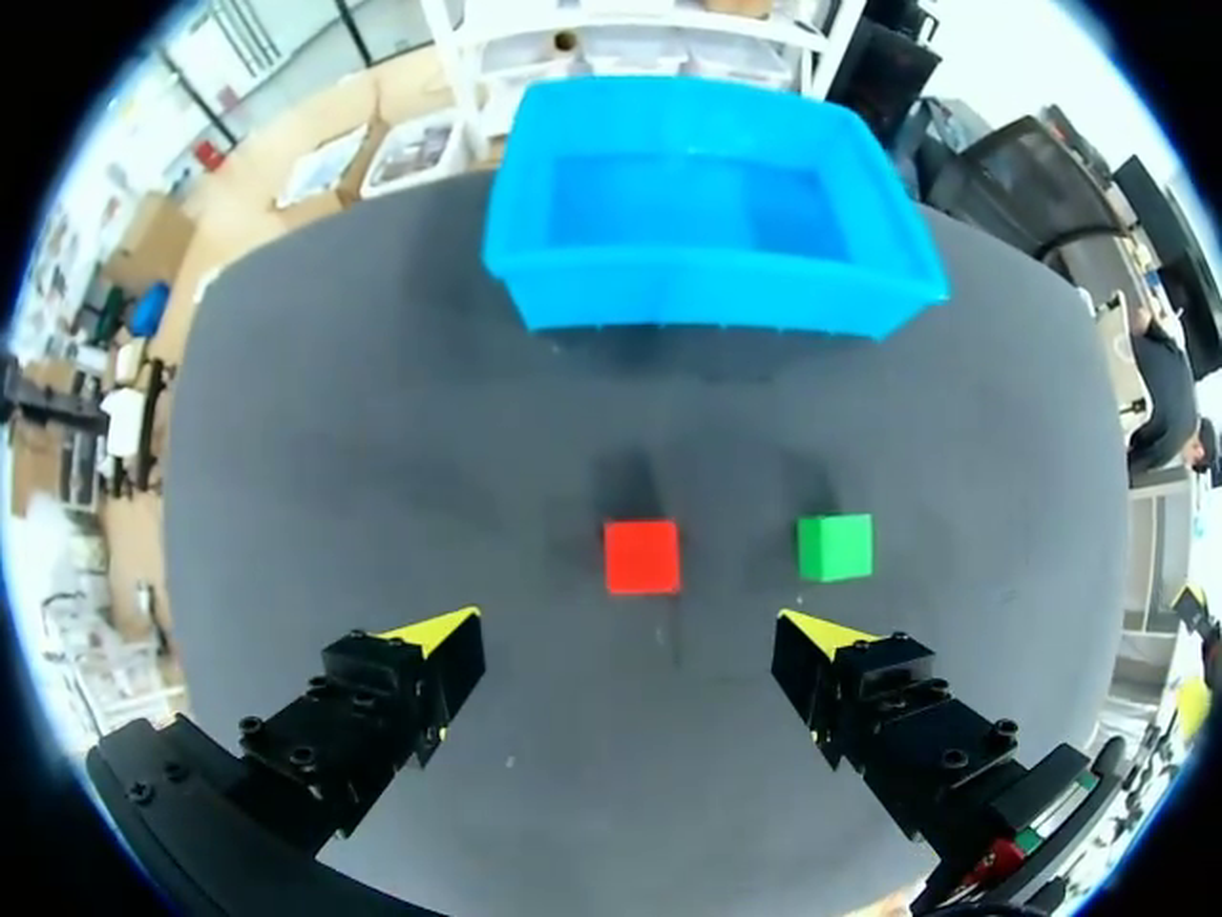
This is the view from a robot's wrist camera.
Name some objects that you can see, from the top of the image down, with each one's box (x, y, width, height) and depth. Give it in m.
blue plastic bin: [483, 76, 466, 262]; 0.223 m
cardboard box: [472, 138, 36, 32]; 1.023 m
green cube: [796, 514, 77, 69]; 0.171 m
red cube: [603, 520, 77, 76]; 0.168 m

